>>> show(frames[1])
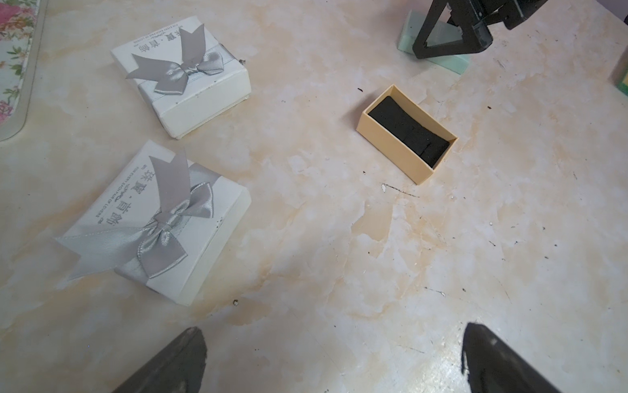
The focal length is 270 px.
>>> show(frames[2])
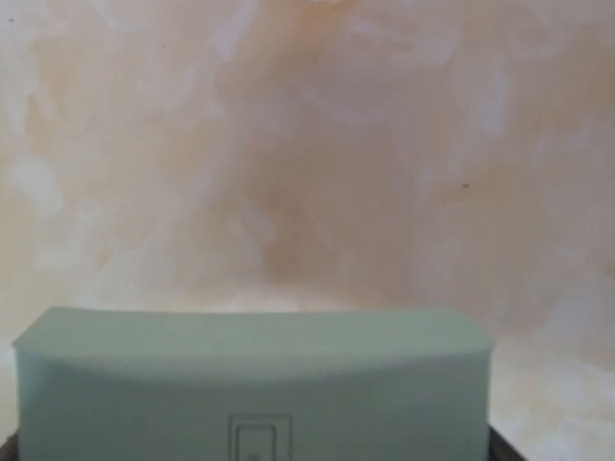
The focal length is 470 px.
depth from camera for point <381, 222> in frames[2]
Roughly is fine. 15 cm.
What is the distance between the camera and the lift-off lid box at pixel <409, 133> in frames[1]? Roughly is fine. 24 cm.
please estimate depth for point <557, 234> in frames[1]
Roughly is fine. 24 cm.
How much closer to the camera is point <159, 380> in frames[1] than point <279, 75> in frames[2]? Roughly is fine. 7 cm.
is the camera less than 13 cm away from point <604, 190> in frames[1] No.
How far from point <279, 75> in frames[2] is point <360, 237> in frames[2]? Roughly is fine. 5 cm.
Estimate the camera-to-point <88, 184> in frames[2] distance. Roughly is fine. 16 cm.
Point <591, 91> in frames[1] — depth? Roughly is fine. 32 cm.
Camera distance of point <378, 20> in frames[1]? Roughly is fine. 32 cm.
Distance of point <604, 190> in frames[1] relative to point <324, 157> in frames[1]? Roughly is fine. 30 cm.
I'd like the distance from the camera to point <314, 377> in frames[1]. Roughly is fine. 18 cm.
